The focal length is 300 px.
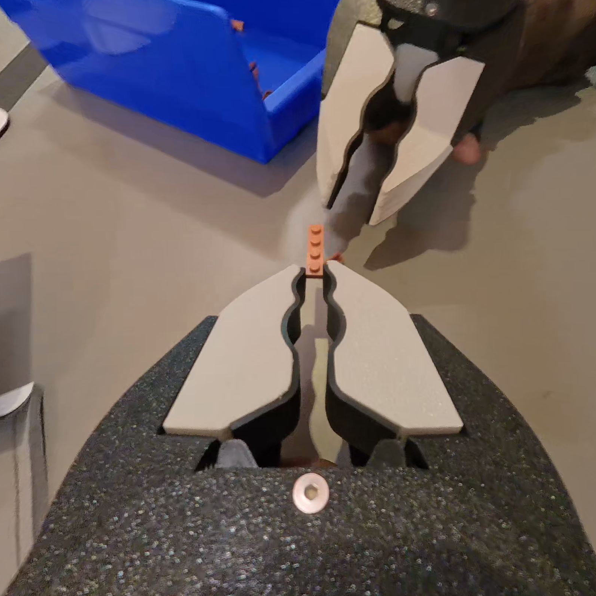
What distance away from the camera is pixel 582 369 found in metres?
0.153

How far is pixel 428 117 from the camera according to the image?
0.483ft

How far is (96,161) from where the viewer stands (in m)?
0.261

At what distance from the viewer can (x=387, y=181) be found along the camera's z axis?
0.154 meters

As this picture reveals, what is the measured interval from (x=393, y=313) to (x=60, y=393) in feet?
0.592

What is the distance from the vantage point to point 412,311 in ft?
0.578

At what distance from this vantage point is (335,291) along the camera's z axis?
10.5 centimetres

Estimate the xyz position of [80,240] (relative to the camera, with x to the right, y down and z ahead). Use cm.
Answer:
(-15.2, -4.1, 22.0)

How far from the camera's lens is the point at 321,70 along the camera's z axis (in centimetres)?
21.6

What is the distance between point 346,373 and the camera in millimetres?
75

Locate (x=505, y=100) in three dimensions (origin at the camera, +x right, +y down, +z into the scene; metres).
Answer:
(0.197, -0.186, 0.266)

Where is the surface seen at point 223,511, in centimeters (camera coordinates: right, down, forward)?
(-1.1, 3.4, 4.9)

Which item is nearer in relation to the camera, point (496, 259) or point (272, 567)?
point (272, 567)

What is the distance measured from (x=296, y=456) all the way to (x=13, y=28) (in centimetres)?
61.0

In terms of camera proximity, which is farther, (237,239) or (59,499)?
(237,239)

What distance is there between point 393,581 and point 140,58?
30.2 cm

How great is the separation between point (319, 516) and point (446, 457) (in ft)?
0.090

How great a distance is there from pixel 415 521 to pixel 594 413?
16.4 centimetres

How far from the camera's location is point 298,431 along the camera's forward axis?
152 mm

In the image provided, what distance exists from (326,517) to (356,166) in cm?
24.1

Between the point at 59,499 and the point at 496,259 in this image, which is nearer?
the point at 59,499

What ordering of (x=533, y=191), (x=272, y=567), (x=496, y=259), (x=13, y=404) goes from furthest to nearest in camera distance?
(x=533, y=191) → (x=496, y=259) → (x=13, y=404) → (x=272, y=567)

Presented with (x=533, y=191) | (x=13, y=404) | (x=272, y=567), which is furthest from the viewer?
(x=533, y=191)
